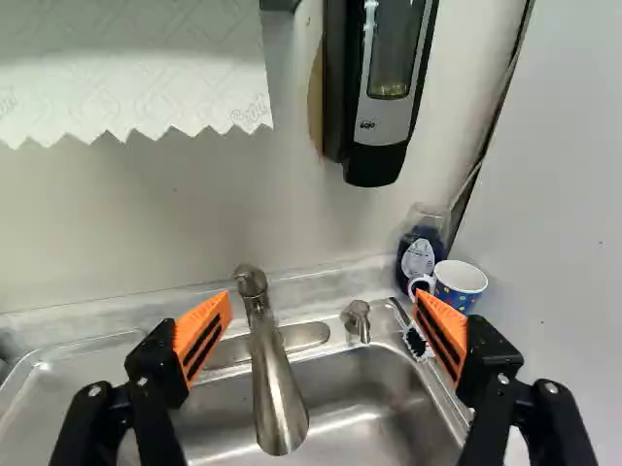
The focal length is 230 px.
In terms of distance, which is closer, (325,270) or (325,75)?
(325,75)

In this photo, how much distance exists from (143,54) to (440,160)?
1.517 feet

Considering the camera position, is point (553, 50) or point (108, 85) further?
point (553, 50)

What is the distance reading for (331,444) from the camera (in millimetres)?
492

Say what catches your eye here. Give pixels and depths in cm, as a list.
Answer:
- small pump (358, 317): 46.1 cm
- faucet (267, 369): 23.1 cm
- soap dispenser (389, 86): 27.4 cm
- bottle (419, 255): 47.1 cm
- upright spotted cup (462, 282): 41.6 cm

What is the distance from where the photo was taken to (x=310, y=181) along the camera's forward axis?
417mm

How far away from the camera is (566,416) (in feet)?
0.28

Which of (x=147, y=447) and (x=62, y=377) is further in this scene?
(x=62, y=377)

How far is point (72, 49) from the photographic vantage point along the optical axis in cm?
13.2

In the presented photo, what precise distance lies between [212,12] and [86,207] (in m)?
0.37

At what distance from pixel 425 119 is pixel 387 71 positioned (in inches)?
6.57

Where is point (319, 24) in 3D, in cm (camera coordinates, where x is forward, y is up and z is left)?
(29.4, 28.0, 0.1)

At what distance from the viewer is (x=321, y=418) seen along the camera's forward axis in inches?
20.23

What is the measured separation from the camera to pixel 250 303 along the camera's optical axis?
375mm

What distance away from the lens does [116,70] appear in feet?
0.47

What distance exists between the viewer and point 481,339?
0.387ft

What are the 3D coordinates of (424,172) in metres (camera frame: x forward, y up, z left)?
(0.454, 0.137, -0.204)

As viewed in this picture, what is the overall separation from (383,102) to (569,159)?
0.802 ft
